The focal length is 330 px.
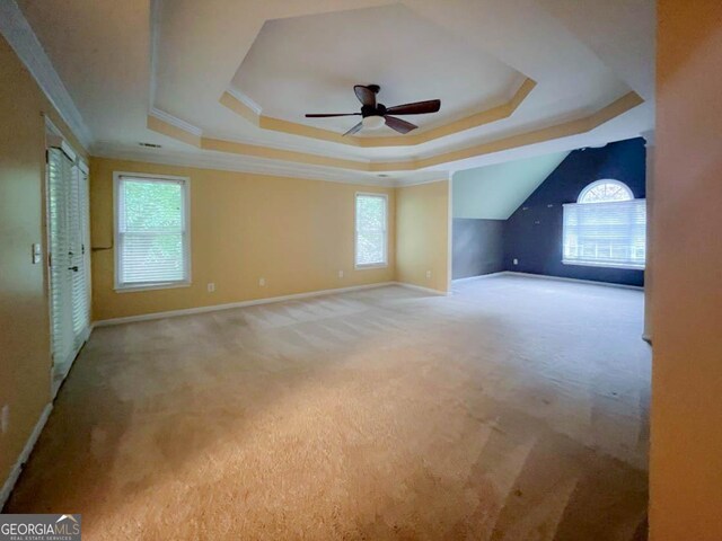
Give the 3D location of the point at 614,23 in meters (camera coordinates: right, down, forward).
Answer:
(1.42, -1.39, 1.85)

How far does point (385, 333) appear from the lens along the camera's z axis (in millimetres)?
3992

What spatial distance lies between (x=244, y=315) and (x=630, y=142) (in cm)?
811

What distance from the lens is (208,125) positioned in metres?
3.95

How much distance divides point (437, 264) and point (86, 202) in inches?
215

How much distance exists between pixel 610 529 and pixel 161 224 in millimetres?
5284

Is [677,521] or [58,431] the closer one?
[677,521]

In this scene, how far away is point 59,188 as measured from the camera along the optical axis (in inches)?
103

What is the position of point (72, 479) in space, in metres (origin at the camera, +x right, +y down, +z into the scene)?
(-1.42, 1.03, 1.62)

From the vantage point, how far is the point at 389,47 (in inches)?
104

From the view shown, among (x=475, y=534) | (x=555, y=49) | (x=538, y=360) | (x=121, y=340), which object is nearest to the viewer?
(x=475, y=534)

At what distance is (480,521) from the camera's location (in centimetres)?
139

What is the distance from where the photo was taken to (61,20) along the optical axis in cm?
175

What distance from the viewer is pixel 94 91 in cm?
257

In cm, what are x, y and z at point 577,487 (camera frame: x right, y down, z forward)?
(104, 104, 157)

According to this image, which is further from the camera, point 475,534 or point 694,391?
point 475,534

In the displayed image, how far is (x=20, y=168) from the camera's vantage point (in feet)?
6.07

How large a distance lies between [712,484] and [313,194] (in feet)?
19.0

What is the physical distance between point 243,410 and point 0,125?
2.03 m

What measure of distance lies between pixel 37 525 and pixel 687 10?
2.90m

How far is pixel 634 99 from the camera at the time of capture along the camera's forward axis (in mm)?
2918

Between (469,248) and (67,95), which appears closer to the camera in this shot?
(67,95)

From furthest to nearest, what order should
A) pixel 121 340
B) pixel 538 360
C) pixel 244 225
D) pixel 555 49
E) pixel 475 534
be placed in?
pixel 244 225 → pixel 121 340 → pixel 538 360 → pixel 555 49 → pixel 475 534
